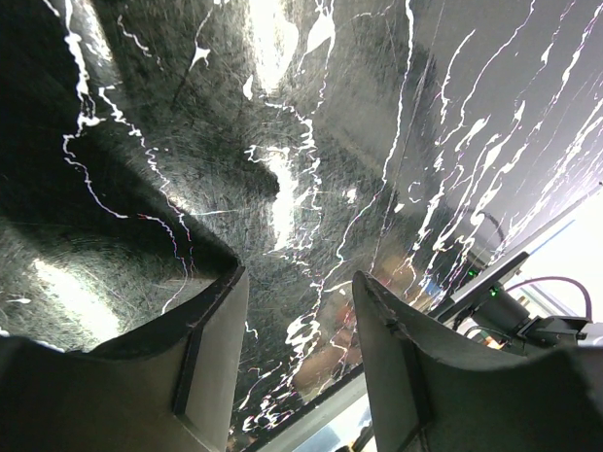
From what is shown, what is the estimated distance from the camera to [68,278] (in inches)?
4.10

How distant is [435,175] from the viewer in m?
0.20

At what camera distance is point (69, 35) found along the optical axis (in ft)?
0.23

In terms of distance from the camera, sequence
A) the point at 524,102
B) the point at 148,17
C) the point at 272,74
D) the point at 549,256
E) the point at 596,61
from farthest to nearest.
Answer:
the point at 549,256
the point at 596,61
the point at 524,102
the point at 272,74
the point at 148,17

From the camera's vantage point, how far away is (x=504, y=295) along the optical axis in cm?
52.2

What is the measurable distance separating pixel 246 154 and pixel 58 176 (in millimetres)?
48

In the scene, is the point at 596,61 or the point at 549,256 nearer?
the point at 596,61

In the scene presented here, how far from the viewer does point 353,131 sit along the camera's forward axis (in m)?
0.14

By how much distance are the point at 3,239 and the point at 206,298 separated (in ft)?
0.16

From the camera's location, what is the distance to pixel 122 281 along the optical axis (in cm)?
11.7

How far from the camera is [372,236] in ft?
0.67

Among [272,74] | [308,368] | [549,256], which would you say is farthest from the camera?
[549,256]

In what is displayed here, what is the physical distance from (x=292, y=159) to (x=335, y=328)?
0.17m

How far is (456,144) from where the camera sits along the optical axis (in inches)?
7.53

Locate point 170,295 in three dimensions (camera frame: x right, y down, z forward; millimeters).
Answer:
(-47, 25, 136)

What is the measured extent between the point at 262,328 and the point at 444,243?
6.60 inches

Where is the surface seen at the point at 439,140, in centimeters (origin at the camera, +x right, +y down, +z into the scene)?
(6.5, -4.0, 17.7)

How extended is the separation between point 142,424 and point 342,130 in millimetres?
104

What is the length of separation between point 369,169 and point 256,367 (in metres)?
0.14

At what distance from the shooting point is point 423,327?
0.289ft

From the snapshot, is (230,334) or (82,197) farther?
(230,334)

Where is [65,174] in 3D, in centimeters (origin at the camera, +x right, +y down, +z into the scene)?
(-5.3, -1.2, 8.5)

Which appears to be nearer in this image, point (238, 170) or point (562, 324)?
point (238, 170)
